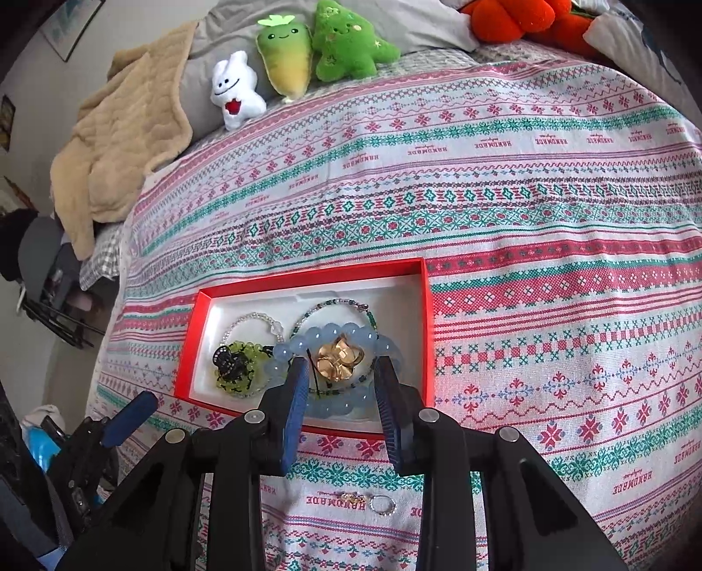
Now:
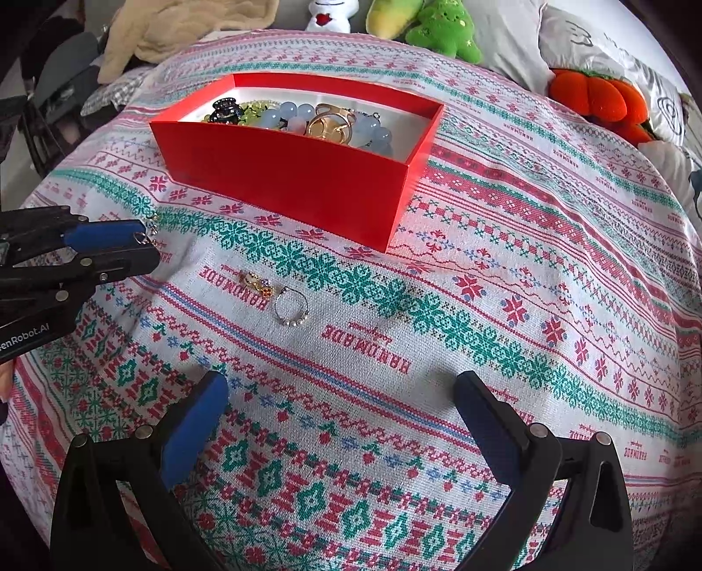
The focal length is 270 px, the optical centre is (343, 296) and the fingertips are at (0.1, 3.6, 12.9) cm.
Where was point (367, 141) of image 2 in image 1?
[373, 356]
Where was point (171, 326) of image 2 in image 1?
[308, 536]
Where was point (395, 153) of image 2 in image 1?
[407, 360]
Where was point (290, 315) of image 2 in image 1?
[384, 508]
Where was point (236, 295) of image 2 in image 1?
[340, 506]
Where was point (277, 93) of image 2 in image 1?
[256, 301]
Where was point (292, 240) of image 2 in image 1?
[359, 465]
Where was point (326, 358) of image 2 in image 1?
[418, 527]
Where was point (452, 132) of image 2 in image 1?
[438, 225]
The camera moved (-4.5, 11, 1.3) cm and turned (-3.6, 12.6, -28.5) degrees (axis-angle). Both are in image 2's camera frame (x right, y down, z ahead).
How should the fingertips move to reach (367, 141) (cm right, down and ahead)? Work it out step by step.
Same point in image 1: (373, 356)
Lens distortion: too large to triangulate
Depth by eye ≈ 13.7 cm
Right of the camera ≈ 1.4 cm
Down from the camera ≈ -8.9 cm
Offset = (right, down, depth) - fingertips = (1.4, -8.9, 13.7) - (0.1, 3.6, 12.9) = (1.3, -12.5, 0.8) cm
If I closed now, would that point be between the fingertips? no
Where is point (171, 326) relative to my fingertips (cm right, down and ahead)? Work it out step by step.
Same point in image 1: (308, 536)
Lens distortion: too large to triangulate
Depth by eye ≈ 11.4 cm
Right of the camera ≈ -8.5 cm
Down from the camera ≈ 1.5 cm
Offset = (right, down, depth) - fingertips = (-8.5, 1.5, 11.4) - (0.1, 3.6, 12.9) = (-8.6, -2.1, -1.5) cm
If I closed now, would that point be between the fingertips? no
